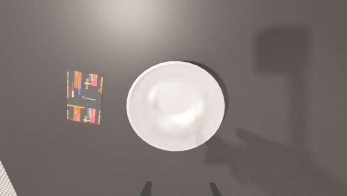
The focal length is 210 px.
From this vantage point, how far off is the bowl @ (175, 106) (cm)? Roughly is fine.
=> approx. 33 centimeters
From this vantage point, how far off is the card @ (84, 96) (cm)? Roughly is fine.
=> approx. 33 centimeters
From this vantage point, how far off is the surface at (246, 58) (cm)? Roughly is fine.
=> approx. 31 centimeters
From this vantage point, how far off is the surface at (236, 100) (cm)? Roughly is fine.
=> approx. 33 centimeters
